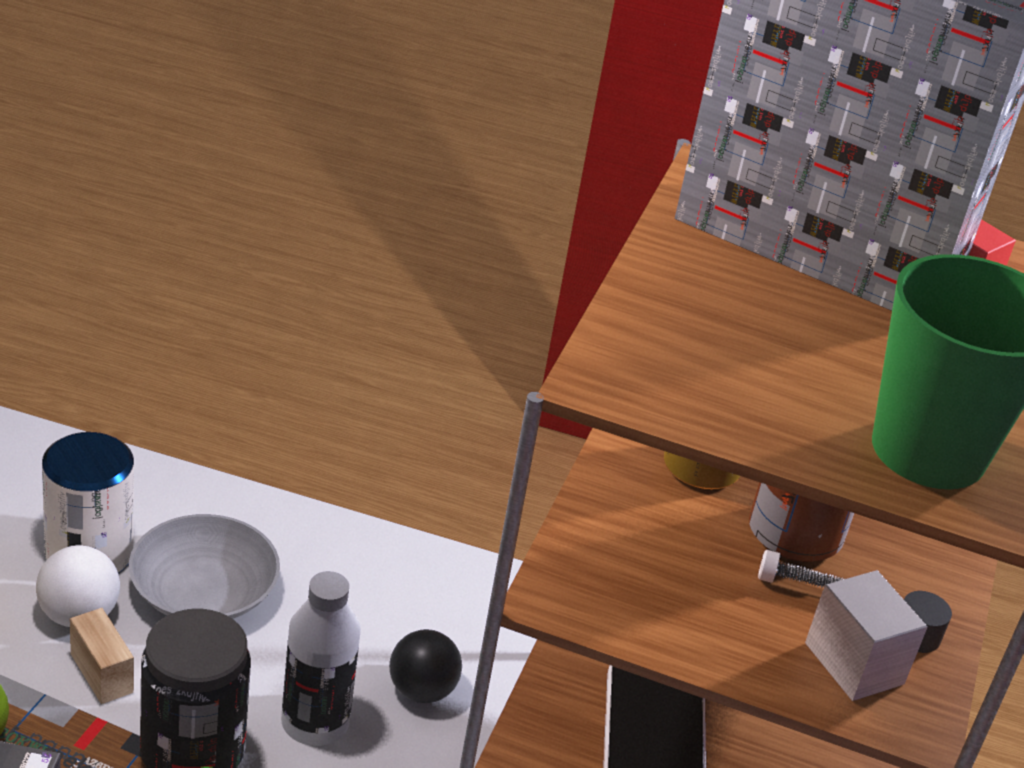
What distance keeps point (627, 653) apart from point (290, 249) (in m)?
2.109

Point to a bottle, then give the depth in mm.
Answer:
(321,663), 1312 mm

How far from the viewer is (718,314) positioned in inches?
40.18

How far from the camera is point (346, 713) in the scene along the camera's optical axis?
53.77 inches

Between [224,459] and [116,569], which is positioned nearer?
[116,569]

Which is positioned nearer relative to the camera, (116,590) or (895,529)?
(895,529)

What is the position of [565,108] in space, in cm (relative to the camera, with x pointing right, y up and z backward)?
(11.0, 56.9, -359.3)

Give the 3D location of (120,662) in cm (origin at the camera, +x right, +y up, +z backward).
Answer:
(-30.5, -21.7, -135.5)

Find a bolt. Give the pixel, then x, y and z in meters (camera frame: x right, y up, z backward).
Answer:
(791, 572), at (0.174, -0.117, -1.081)

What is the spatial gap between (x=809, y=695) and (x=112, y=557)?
2.232 feet

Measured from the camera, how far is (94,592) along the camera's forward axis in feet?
4.579

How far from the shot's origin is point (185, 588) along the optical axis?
58.21 inches

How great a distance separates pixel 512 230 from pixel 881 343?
7.214 ft

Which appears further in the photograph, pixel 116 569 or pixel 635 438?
pixel 116 569

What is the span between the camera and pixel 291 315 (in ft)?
9.482

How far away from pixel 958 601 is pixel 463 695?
0.478m

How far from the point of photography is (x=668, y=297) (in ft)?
3.371

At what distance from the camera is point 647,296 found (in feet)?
3.363

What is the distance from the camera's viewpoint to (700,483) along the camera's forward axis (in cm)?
114.4
